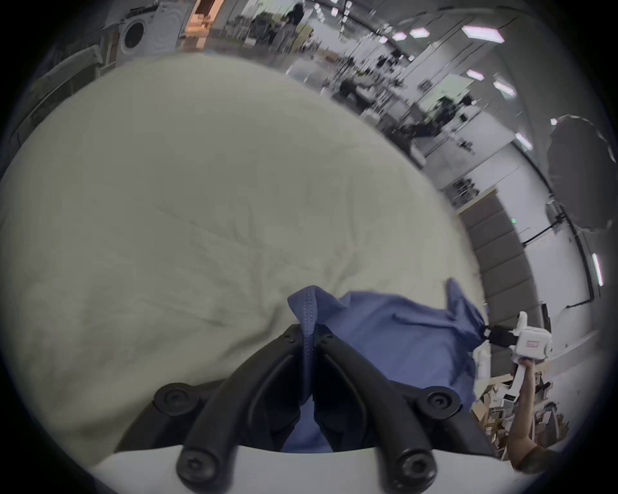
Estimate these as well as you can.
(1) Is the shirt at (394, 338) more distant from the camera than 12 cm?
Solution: yes
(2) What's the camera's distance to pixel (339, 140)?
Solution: 42.4 cm
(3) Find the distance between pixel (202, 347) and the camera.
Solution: 12.3 cm
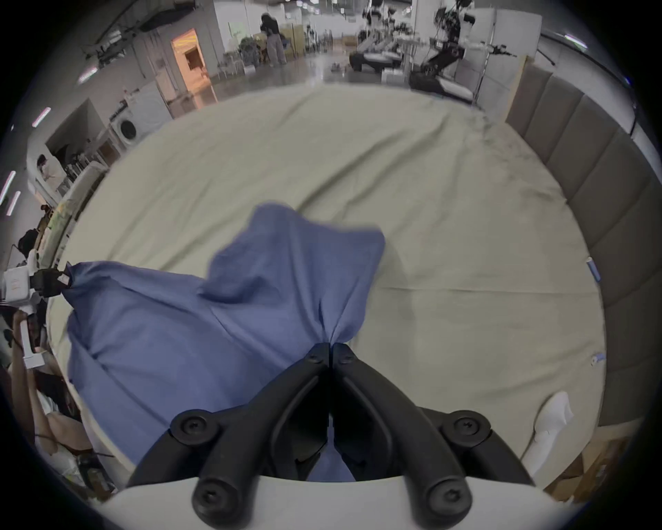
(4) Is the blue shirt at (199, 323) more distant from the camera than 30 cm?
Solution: no
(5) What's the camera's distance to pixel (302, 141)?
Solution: 31.2 cm
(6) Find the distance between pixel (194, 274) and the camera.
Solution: 20.7 cm
